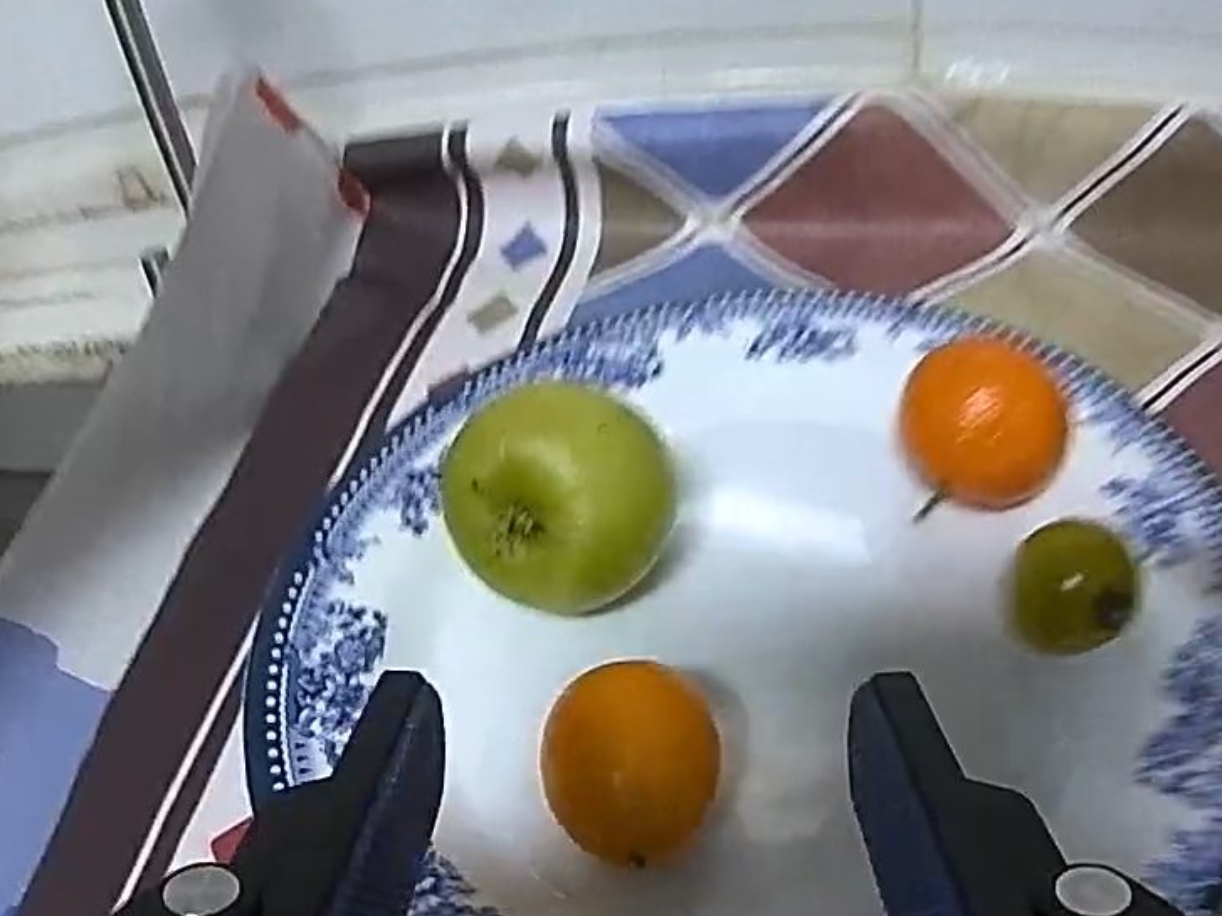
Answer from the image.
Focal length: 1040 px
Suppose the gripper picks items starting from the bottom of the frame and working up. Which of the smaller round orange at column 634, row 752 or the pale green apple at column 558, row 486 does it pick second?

the pale green apple

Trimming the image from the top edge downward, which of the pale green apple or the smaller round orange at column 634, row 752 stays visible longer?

the smaller round orange

